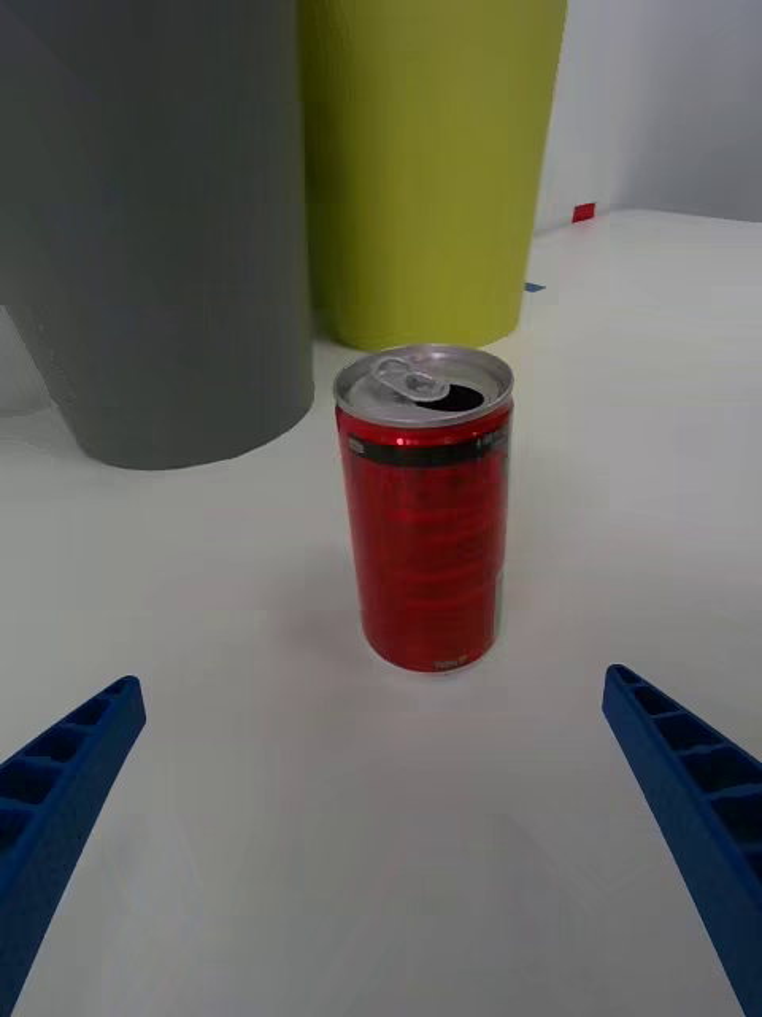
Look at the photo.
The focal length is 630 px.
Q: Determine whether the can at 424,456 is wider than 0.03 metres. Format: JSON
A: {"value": true}
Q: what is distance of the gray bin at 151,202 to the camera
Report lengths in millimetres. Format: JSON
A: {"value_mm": 268}
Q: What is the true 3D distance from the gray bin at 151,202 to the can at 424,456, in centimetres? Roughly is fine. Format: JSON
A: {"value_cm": 19}
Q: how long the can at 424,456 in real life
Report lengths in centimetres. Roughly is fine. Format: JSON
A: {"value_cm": 11}
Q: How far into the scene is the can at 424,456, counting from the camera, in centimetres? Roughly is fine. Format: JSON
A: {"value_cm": 17}
